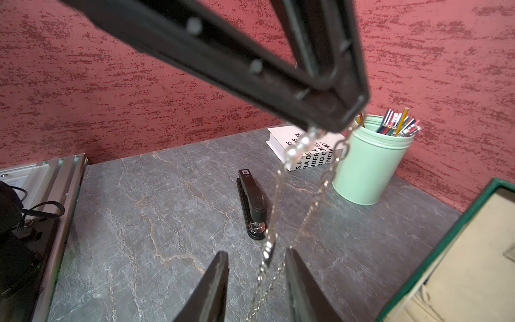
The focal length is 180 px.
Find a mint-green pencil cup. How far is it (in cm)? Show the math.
Position in the image: (365, 171)
Opposite edges: (346, 199), (384, 134)
Apparent span = √((384 − 346)² + (199 − 134)²) = 75 px
True span ≈ 15.1 cm
Depth = focal length × true span / apparent span = 180 × 15.1 / 75 = 36.2 cm
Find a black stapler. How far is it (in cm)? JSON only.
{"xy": [253, 200], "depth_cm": 31.0}
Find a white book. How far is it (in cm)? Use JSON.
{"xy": [285, 141], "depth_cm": 51.5}
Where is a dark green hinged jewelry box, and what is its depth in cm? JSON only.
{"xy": [460, 286], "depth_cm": 16.3}
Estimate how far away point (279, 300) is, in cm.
24.8
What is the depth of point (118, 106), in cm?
47.3
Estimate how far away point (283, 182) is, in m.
0.44
